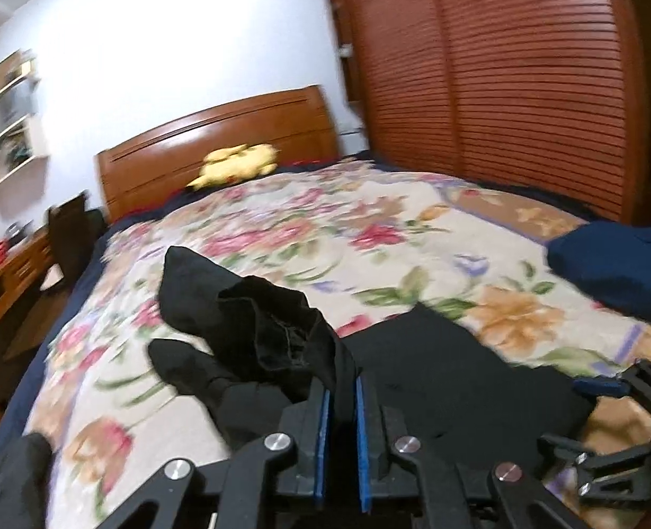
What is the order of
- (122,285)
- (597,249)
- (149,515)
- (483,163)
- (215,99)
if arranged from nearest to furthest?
1. (149,515)
2. (597,249)
3. (122,285)
4. (483,163)
5. (215,99)

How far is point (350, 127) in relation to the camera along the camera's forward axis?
6.828 feet

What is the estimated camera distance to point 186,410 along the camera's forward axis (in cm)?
39.7

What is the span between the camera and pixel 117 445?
1.128ft

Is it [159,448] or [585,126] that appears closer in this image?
[159,448]

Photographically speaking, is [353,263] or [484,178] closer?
[353,263]

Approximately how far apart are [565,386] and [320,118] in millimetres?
1987

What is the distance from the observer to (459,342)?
378 mm

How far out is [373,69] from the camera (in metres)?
1.466

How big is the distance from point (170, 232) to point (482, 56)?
1.366m

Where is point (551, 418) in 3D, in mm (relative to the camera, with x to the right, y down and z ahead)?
(206, 137, 220)

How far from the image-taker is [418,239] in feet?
2.368

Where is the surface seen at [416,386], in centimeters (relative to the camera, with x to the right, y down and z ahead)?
(9.7, 13.0, 32.2)

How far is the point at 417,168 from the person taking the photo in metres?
1.441

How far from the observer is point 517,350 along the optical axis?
365mm

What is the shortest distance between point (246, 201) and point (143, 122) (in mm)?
959

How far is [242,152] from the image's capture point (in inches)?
65.69

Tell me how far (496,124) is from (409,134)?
0.556m

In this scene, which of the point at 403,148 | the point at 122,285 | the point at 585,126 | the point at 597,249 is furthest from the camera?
the point at 403,148

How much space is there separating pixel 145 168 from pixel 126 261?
0.805m

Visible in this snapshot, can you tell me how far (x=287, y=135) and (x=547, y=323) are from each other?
1790mm

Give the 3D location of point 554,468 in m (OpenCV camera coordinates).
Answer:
(0.212, 0.186, 0.201)
